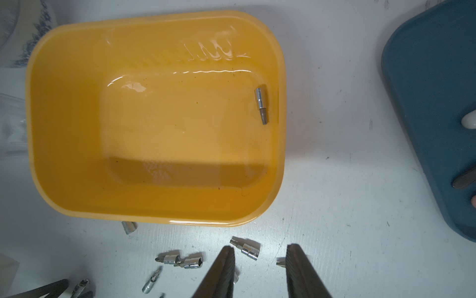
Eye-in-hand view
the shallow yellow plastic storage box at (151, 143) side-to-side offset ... left: 12.5 centimeters
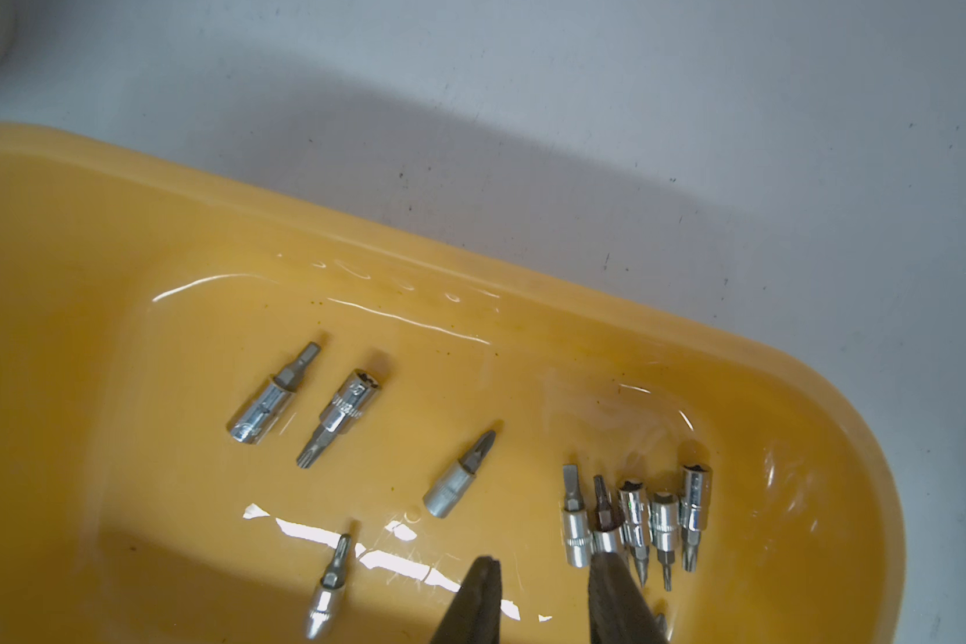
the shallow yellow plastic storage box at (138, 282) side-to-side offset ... left: 13.2 centimeters
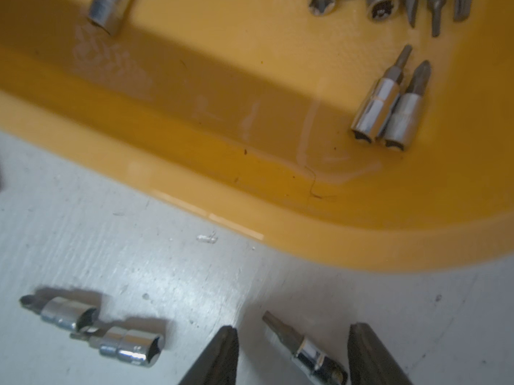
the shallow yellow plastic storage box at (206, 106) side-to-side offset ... left: 3.2 centimeters
